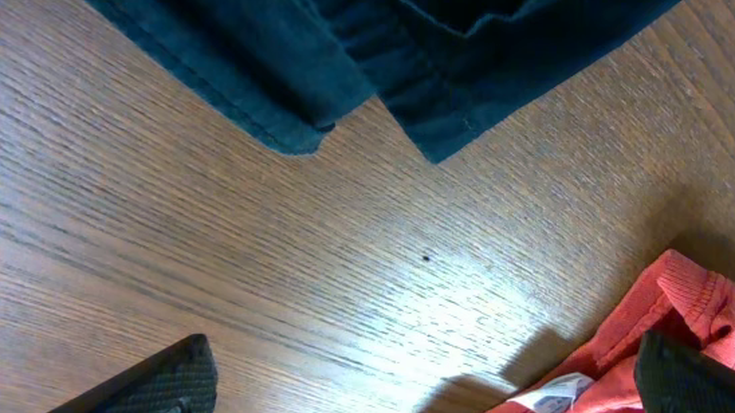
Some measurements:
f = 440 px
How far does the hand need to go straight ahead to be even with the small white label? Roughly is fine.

7 cm

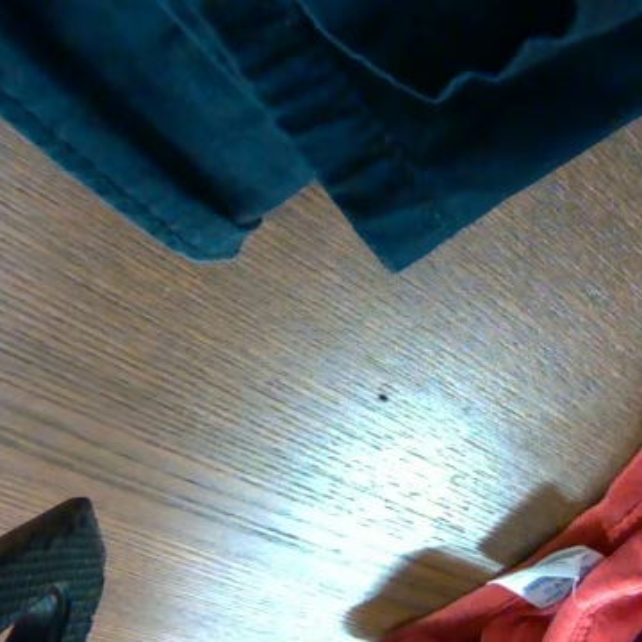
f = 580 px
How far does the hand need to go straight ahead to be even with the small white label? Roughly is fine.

7 cm

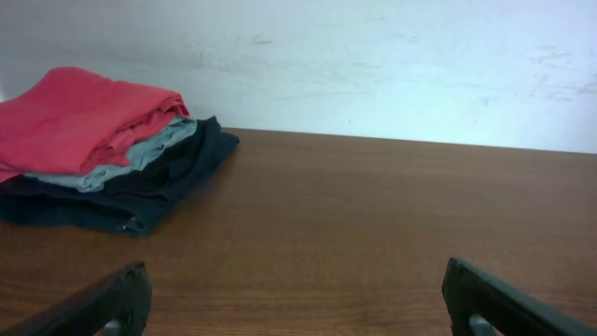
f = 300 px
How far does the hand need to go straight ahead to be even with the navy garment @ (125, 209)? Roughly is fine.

20 cm

